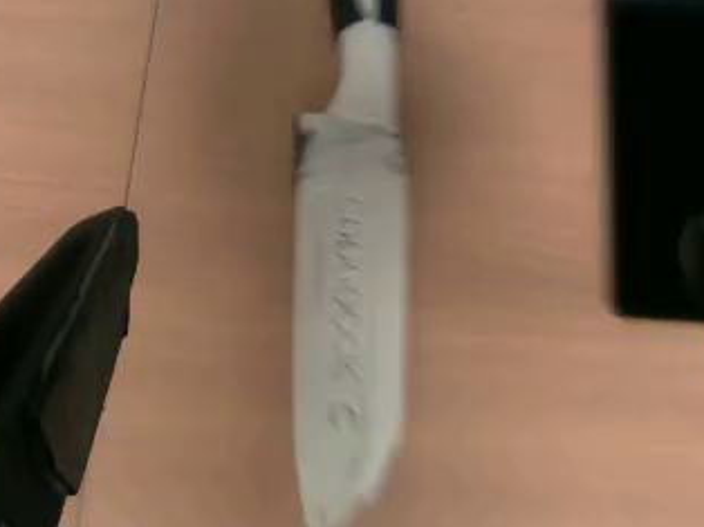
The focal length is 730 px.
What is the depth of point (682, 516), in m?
0.28
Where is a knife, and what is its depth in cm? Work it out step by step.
Location: (350, 297)
Edge pixels: (294, 205), (406, 205)
Size in the image = 406 - 294 = 112 px
Actual size: about 4.6 cm
Depth = focal length * actual size / size in the image = 730 * 4.6 / 112 = 30.0 cm
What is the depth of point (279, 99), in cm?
32.4
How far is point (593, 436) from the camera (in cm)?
28.6
